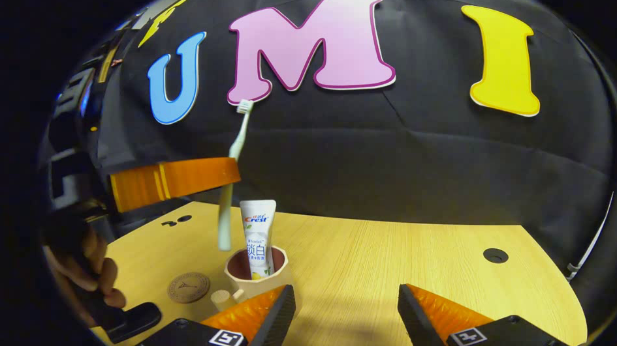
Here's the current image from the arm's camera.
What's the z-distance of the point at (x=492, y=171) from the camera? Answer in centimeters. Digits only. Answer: 31.6
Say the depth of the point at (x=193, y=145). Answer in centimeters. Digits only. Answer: 58.1
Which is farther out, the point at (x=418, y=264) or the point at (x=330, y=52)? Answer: point at (x=330, y=52)
